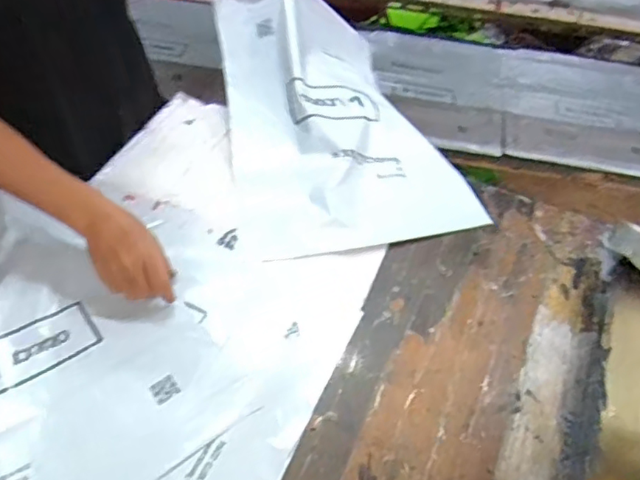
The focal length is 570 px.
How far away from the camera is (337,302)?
2.589 feet

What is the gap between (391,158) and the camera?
97.1 cm

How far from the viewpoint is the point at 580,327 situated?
0.78 m

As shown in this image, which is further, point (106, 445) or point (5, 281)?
point (5, 281)

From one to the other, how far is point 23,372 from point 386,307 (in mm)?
465

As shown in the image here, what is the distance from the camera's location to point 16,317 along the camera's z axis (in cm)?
73.6

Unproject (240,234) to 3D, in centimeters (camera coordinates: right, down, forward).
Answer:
(-11.9, -0.9, 84.6)

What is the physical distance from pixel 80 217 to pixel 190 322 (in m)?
0.19

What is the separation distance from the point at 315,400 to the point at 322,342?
8.0cm

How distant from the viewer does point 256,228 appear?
85.2 cm

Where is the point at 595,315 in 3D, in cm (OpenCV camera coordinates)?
(38.6, 10.6, 79.3)

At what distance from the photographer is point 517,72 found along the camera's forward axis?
1833 mm

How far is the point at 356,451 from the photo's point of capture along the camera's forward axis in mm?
659

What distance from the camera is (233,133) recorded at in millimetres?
958

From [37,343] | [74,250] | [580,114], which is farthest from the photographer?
[580,114]

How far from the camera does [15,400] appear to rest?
0.66m

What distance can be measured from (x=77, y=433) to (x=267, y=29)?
27.15 inches

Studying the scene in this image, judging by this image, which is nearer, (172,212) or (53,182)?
(53,182)

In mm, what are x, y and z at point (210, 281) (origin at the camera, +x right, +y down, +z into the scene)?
(-152, 57, 790)

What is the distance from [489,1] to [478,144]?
1.330 ft

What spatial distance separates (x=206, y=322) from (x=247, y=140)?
1.100 feet

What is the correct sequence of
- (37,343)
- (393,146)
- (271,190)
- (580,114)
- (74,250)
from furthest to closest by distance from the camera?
(580,114) → (393,146) → (271,190) → (74,250) → (37,343)
